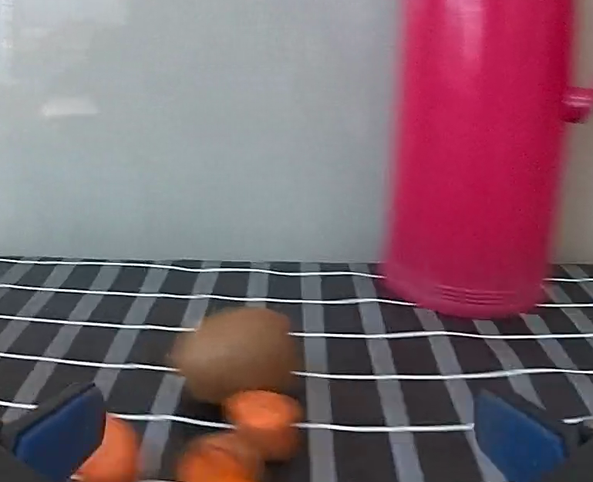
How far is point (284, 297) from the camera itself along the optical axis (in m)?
0.41

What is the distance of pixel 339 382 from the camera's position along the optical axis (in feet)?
1.01

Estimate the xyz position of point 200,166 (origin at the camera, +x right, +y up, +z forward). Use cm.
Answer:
(-8.1, 6.2, 47.6)

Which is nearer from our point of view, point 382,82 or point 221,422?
point 221,422

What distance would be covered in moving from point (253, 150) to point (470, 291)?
0.691 feet

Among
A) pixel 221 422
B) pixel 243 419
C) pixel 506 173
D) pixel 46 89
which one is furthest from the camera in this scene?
pixel 46 89

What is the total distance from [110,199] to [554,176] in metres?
0.36

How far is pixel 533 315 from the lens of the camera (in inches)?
15.41

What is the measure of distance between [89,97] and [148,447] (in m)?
0.32

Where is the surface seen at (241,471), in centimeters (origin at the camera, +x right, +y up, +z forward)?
(-2.1, -8.7, 20.5)

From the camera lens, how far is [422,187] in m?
0.39

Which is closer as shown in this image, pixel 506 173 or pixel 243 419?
pixel 243 419

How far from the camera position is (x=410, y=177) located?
15.55 inches

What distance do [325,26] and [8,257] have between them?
333mm

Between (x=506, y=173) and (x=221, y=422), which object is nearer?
(x=221, y=422)

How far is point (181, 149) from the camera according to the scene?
47.1 centimetres

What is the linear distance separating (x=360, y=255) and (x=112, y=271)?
21.1cm

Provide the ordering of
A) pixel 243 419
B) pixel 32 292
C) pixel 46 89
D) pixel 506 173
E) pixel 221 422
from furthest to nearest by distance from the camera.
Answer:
pixel 46 89
pixel 32 292
pixel 506 173
pixel 221 422
pixel 243 419

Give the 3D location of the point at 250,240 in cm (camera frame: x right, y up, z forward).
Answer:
(-4.0, 0.1, 49.5)

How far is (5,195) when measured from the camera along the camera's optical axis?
478 millimetres

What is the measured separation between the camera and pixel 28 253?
49.5cm

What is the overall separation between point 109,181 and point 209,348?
26.4 cm

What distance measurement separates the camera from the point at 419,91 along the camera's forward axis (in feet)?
1.23
